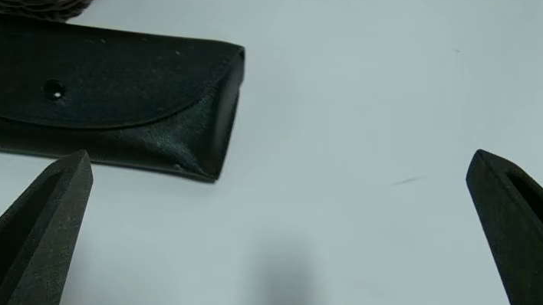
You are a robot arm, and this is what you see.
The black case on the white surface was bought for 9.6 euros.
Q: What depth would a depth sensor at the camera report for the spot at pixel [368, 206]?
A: 24.5 centimetres
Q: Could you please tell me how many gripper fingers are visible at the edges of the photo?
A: Two
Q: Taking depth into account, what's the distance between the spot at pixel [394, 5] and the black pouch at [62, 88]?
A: 25.0 centimetres
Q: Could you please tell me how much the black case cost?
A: 9.6 euros
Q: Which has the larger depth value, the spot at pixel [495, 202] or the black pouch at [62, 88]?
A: the black pouch at [62, 88]
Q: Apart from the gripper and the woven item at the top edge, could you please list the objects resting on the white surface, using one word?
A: Case
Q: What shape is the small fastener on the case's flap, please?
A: Round
